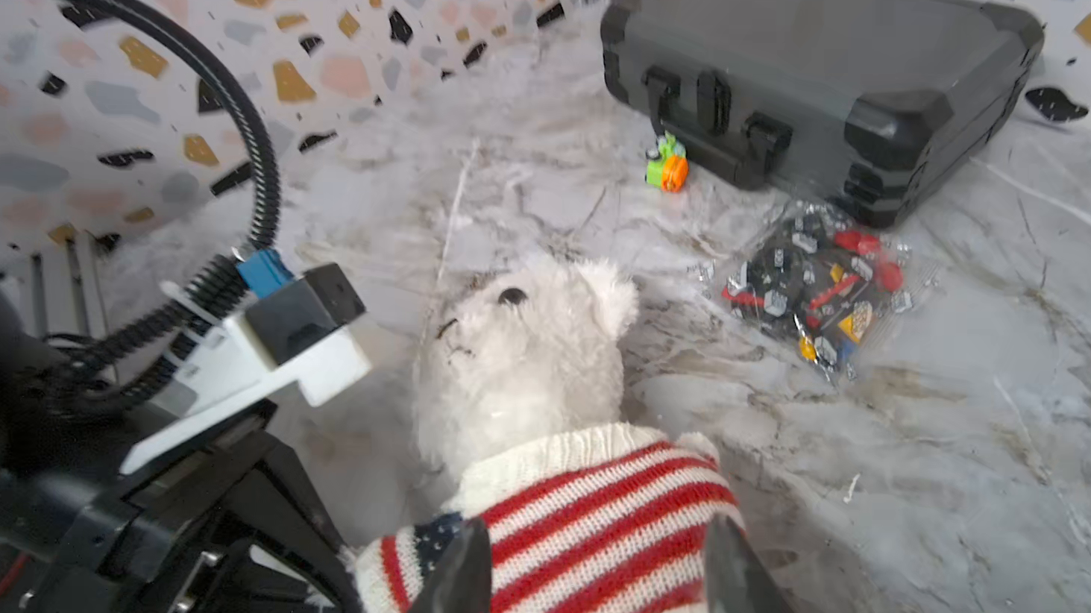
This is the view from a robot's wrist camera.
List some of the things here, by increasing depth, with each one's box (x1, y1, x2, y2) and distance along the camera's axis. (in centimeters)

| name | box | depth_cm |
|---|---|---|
| plastic bag of parts | [712, 201, 934, 381] | 33.0 |
| orange and green toy | [646, 134, 689, 192] | 44.4 |

